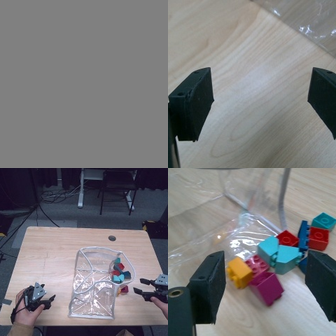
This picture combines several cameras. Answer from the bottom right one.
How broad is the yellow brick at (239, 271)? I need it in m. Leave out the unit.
0.039
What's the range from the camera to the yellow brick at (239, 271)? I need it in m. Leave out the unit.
0.203
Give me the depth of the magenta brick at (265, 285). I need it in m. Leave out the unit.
0.197
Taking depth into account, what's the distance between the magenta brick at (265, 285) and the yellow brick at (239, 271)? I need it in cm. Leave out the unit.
3.9
